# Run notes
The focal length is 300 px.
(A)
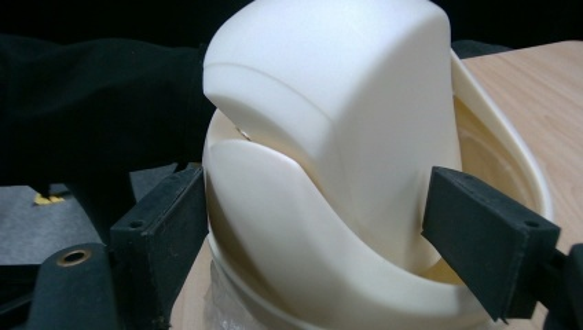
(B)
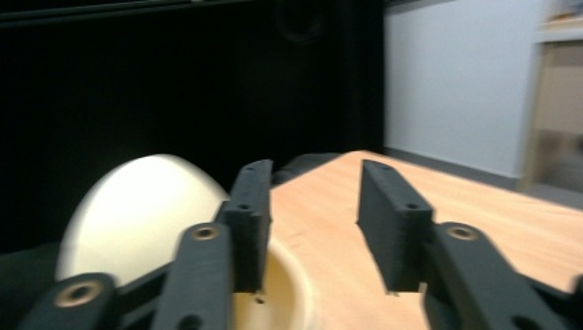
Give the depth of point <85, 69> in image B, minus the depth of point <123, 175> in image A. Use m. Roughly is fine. 0.77 m.
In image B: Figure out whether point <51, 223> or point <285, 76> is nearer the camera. Point <51, 223>.
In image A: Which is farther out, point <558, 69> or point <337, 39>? Point <558, 69>.
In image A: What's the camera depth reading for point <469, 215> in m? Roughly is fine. About 0.08 m.
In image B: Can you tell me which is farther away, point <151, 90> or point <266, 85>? Point <266, 85>.
